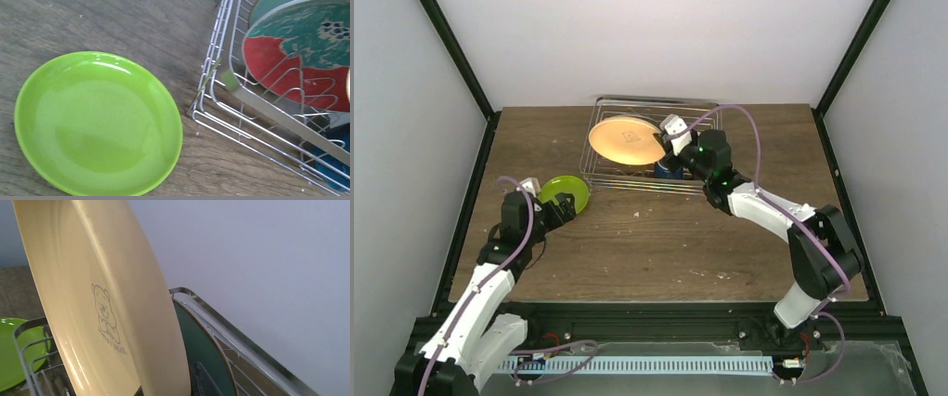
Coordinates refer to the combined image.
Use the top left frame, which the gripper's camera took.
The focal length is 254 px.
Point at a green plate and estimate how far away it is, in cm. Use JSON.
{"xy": [99, 124], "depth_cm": 24.7}
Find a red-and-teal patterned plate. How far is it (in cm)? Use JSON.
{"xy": [309, 51], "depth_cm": 29.4}
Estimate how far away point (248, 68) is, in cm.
34.9
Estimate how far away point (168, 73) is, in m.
0.316
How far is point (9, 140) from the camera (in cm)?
20.5
